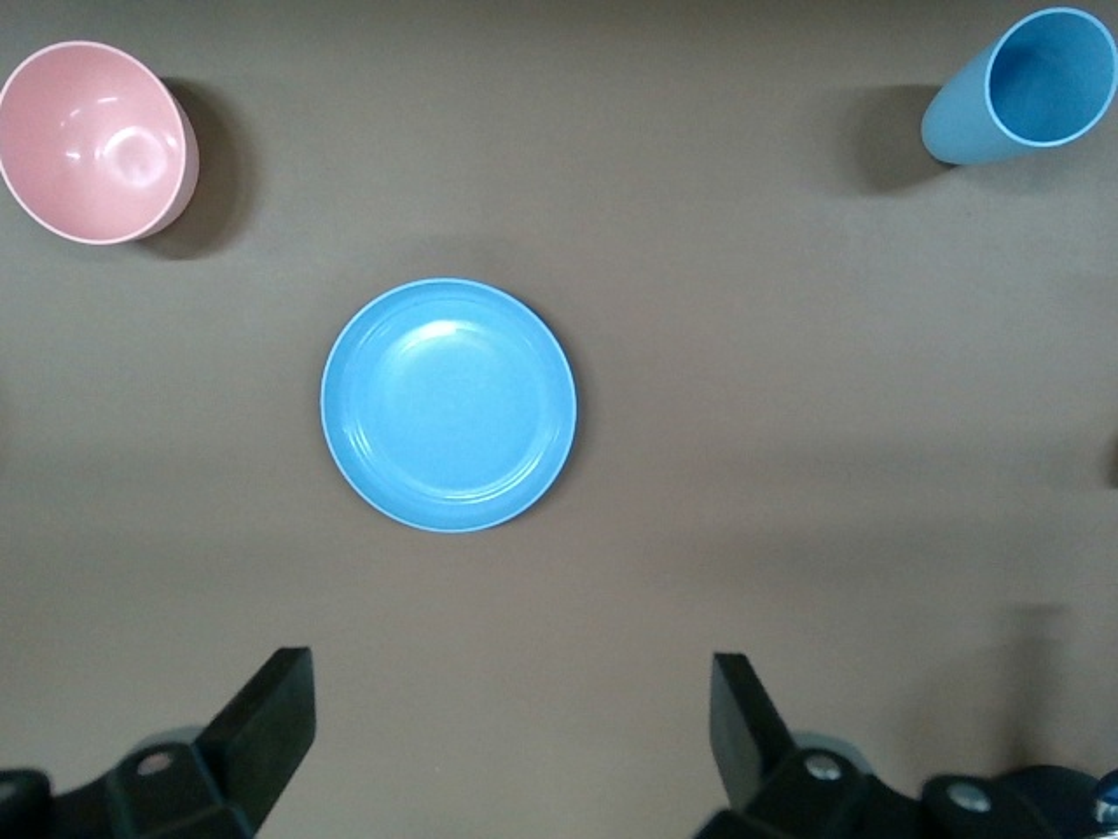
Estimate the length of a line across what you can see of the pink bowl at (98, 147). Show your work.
Actual size ≈ 13.5 cm
Endpoints: (98, 44), (98, 243)
Size in pixels = 243 - 44 = 199 px
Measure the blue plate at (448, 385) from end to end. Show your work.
Actual size ≈ 19.9 cm
Endpoints: (448, 278), (448, 532)
Size in pixels = 532 - 278 = 254 px
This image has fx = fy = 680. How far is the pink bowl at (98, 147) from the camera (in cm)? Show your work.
Depth = focal length × actual size / size in pixels = 680 × 13.5 / 199 = 46.1 cm
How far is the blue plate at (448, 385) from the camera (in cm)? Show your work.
Depth = focal length × actual size / size in pixels = 680 × 19.9 / 254 = 53.3 cm
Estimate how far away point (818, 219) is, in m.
0.51
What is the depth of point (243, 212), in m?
0.53
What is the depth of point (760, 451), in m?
0.54
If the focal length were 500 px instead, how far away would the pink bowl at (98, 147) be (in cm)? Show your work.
Depth = focal length × actual size / size in pixels = 500 × 13.5 / 199 = 33.9 cm
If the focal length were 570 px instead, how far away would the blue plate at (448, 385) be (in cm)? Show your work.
Depth = focal length × actual size / size in pixels = 570 × 19.9 / 254 = 44.7 cm
